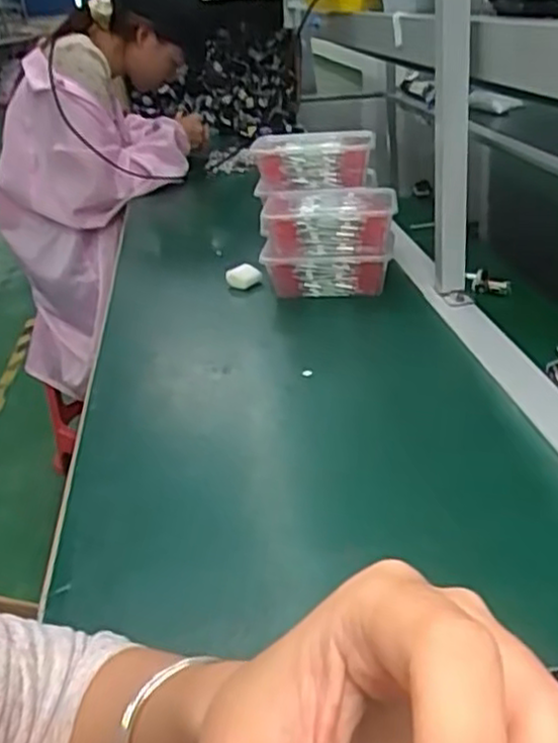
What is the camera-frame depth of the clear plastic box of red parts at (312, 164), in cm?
97.9
